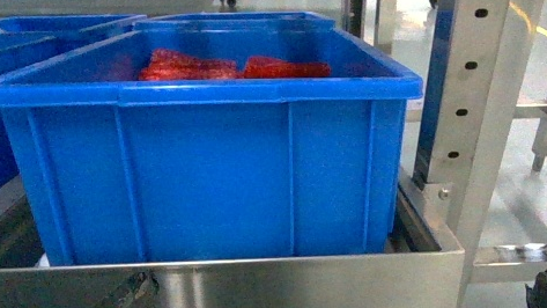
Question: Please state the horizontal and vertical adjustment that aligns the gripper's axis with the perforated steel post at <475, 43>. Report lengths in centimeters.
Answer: 15 to the right, 4 down

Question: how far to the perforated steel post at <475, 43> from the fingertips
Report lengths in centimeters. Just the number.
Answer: 41

